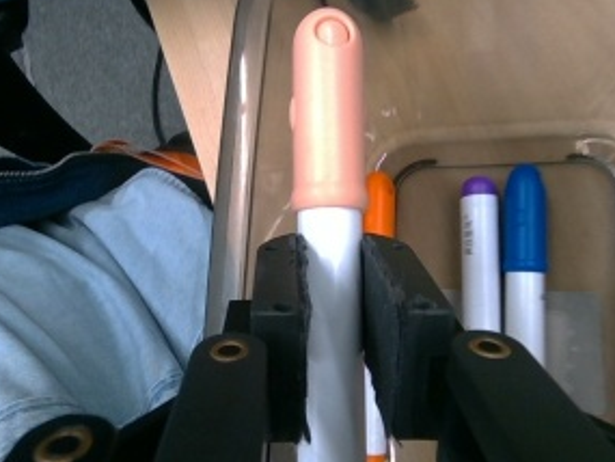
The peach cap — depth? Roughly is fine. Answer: approximately 95 mm
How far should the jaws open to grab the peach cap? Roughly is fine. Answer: approximately 15 mm
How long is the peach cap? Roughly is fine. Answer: approximately 41 mm
